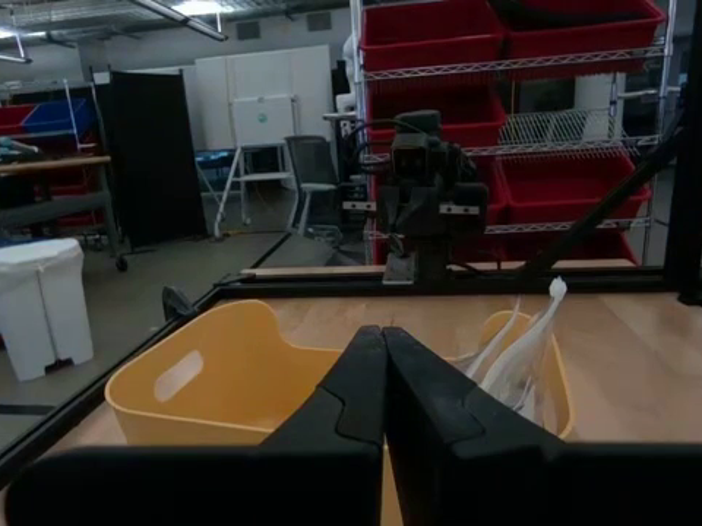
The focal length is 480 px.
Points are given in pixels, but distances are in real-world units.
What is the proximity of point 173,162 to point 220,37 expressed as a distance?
1.57 meters

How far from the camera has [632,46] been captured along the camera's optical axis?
5.944 feet

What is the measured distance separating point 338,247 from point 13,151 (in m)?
2.59

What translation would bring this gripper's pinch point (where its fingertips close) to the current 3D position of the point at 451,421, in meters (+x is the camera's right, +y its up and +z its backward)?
(0.006, -0.001, 0.046)

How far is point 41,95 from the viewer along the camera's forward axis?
4730 mm

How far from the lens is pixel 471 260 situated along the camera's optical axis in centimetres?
213.5

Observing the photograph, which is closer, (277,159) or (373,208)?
(373,208)

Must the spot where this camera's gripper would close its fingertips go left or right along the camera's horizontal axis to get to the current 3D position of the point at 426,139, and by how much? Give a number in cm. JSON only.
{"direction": "right", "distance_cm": 8.5}

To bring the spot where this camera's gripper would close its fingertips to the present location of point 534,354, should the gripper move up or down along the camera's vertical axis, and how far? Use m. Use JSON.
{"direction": "down", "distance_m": 0.026}

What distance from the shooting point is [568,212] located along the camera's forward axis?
6.535 feet

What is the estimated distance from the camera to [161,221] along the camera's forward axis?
456.5 centimetres

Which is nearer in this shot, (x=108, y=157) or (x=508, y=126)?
(x=508, y=126)

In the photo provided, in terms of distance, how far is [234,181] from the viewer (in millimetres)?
5344

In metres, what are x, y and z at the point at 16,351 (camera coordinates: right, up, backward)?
(-1.593, -0.422, -2.199)

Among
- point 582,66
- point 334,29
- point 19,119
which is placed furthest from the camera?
point 334,29

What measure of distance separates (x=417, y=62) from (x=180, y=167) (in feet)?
11.15

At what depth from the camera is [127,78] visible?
167.96 inches

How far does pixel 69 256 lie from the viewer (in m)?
2.22

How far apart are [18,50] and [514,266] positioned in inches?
252.82

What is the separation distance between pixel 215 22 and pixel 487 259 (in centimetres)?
454.6

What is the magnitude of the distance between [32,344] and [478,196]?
240.3 centimetres

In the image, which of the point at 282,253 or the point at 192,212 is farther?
the point at 192,212

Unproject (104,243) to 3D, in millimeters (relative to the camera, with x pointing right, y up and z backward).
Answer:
(-2314, 186, -4379)

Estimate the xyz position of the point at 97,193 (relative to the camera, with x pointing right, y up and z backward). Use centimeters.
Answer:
(-207.8, 56.9, -381.9)

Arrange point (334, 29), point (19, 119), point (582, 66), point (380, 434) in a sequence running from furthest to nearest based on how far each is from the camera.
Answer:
1. point (334, 29)
2. point (19, 119)
3. point (582, 66)
4. point (380, 434)

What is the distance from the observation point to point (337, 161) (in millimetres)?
3348

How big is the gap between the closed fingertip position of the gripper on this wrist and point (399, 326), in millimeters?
554
